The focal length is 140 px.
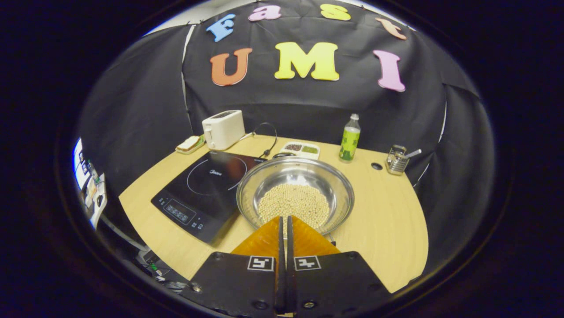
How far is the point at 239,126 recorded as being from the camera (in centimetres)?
69.0

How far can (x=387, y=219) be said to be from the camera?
0.284 metres

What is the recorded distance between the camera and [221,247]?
0.244 meters

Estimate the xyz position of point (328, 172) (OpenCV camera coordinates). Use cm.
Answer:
(13.0, 3.1, 38.7)

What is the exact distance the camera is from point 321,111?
0.719 metres

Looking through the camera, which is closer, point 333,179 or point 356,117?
point 333,179

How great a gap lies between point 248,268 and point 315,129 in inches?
31.89

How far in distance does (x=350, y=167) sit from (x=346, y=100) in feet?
1.391

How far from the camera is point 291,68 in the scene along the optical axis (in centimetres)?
62.6

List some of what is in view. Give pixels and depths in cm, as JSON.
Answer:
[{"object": "pot", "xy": [295, 194], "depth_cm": 38.2}]

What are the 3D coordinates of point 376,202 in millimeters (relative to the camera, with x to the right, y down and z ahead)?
(281, 135, 347)

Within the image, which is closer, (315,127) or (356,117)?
(356,117)

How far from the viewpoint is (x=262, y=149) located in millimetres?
628

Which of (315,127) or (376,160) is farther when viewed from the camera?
(315,127)

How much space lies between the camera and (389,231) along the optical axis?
9.82 inches

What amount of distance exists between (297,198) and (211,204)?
22.6cm

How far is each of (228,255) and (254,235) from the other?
0.040 m

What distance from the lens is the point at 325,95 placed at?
0.664 metres
